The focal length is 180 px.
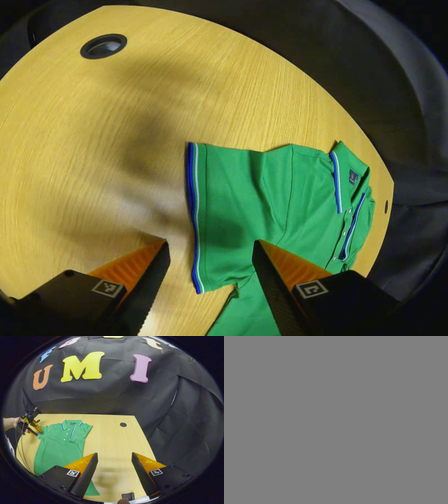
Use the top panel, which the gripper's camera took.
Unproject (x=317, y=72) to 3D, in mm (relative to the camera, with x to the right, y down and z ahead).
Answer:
(164, -189, 238)

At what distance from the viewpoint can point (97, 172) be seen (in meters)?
0.116

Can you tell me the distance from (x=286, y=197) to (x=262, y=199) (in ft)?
0.113

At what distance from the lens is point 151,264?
0.096 meters

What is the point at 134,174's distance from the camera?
0.130 meters

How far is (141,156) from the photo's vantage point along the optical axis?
5.28 inches

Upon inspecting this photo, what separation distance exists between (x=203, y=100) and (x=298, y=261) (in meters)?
0.177

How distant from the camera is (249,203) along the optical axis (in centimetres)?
16.8

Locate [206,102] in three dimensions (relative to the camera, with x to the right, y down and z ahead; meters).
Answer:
(-0.017, -0.073, 0.164)

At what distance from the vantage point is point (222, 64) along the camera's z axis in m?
0.178

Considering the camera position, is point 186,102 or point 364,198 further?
point 364,198

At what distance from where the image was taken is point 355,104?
268 millimetres

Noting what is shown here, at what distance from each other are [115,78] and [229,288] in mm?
270

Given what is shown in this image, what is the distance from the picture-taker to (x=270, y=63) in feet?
0.702

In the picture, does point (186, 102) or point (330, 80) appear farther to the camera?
point (330, 80)

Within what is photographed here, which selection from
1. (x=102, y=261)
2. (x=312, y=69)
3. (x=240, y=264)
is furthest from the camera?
(x=312, y=69)

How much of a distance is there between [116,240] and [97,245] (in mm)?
20

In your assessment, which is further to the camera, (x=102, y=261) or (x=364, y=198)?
(x=364, y=198)

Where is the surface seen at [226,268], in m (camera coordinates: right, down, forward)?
(0.004, 0.110, 0.148)

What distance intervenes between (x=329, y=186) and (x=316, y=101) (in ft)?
0.517

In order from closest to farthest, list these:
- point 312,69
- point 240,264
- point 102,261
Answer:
point 102,261, point 240,264, point 312,69

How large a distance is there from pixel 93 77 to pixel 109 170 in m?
0.107

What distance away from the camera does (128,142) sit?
0.130 meters
